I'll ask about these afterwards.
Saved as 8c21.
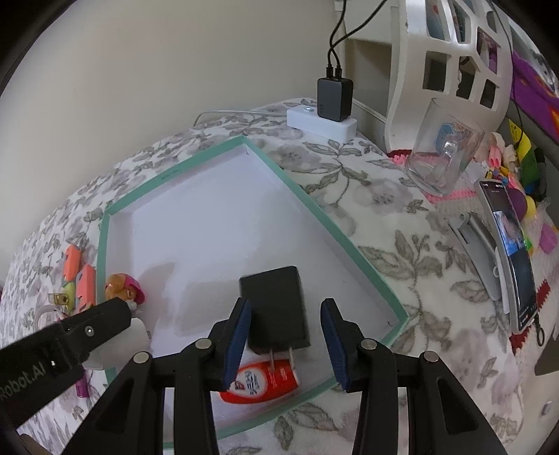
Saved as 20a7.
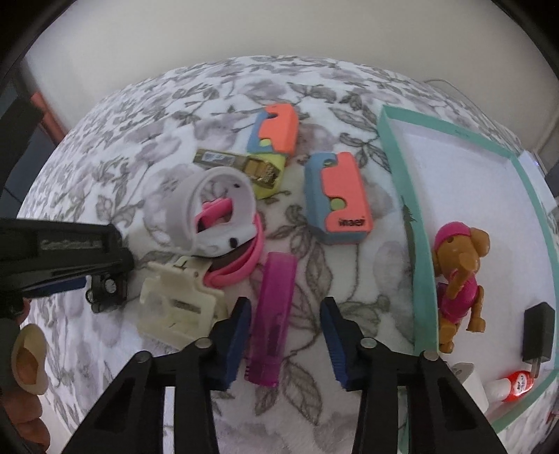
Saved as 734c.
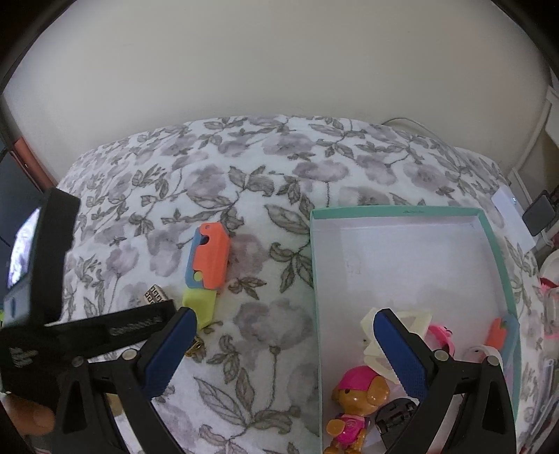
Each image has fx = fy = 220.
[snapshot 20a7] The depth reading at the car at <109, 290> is 11.3 centimeters.
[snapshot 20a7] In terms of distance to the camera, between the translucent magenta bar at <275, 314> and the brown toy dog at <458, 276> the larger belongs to the translucent magenta bar.
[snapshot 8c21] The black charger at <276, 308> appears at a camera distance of 13.0 centimeters.
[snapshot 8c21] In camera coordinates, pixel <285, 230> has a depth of 20.5 centimeters.
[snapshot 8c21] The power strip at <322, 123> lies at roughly 28.9 centimeters from the camera.
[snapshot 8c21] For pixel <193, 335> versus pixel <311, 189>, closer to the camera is pixel <193, 335>.
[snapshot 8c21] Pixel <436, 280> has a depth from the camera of 16.0 centimeters.
